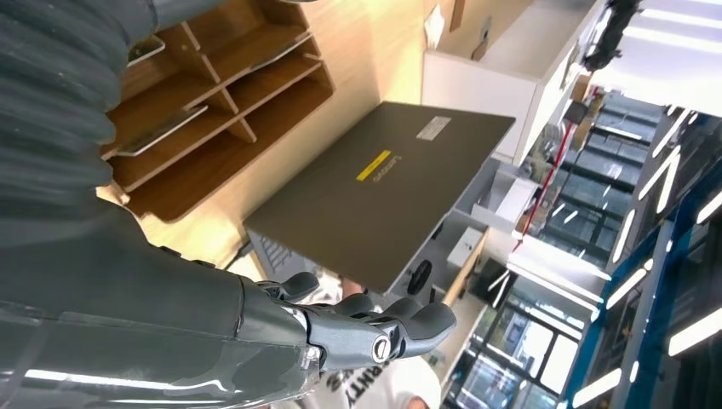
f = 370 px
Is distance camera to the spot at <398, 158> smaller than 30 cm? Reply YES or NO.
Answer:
NO
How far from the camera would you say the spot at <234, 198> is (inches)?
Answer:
Maybe 19.2 in.
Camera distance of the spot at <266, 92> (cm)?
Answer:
I'd say 29.8 cm.
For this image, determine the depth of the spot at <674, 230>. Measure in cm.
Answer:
412.8 cm from the camera.
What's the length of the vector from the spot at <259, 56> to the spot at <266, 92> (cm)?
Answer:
Estimated: 2.8 cm.
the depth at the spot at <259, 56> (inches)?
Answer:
I'd estimate 11.5 in.
